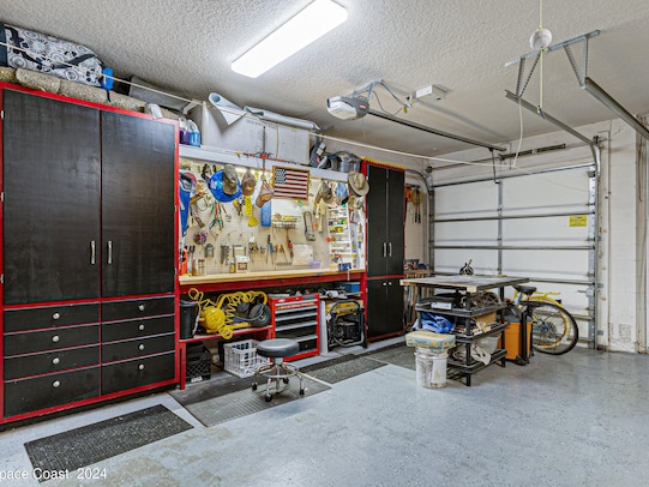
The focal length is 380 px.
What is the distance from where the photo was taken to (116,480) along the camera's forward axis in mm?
2191

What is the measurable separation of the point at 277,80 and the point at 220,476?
338 centimetres

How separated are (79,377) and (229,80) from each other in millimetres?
2965

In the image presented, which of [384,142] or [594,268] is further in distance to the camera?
[384,142]

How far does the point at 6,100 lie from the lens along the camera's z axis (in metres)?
2.71

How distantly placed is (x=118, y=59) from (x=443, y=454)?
159 inches

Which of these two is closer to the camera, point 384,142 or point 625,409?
point 625,409

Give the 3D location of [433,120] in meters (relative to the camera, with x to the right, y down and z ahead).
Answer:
(1.44, -1.62, 5.00)

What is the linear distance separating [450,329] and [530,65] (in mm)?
2575

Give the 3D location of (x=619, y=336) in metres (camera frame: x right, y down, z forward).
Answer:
(3.82, 1.20, 4.92)

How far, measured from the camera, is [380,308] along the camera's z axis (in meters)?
5.40

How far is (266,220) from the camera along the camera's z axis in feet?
15.4

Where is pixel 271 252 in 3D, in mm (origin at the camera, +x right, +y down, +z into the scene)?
(-663, 112, 4794)

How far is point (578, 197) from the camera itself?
5235 millimetres

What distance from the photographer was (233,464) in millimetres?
2350

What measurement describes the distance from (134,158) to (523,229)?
5307 millimetres

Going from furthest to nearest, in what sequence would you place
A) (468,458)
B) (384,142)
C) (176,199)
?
(384,142)
(176,199)
(468,458)

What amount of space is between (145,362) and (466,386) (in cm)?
294

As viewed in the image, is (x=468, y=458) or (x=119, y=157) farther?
(x=119, y=157)

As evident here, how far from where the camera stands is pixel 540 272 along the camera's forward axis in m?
5.60

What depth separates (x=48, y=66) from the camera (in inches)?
116

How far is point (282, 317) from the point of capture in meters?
4.28

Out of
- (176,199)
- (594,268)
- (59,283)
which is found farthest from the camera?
(594,268)
